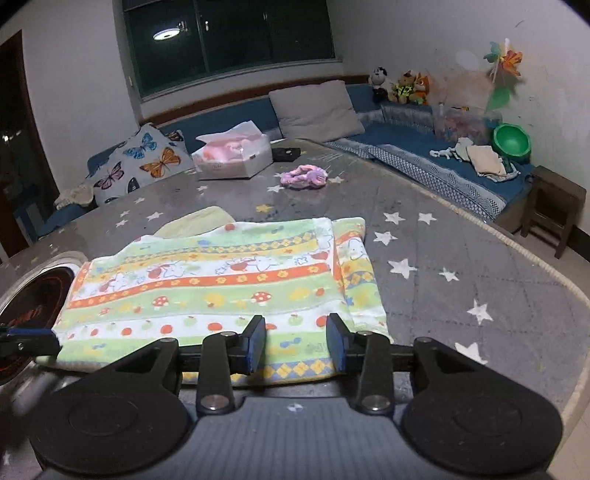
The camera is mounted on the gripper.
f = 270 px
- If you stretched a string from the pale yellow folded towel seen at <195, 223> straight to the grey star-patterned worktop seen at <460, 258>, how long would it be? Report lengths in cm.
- 27.8 cm
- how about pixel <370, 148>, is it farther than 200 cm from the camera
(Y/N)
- N
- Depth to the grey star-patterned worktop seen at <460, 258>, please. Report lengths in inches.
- 8.4 in
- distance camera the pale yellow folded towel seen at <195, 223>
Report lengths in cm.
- 29.8 cm
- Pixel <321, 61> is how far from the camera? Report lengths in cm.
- 231.5 cm
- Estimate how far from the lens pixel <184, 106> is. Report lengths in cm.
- 180.9 cm
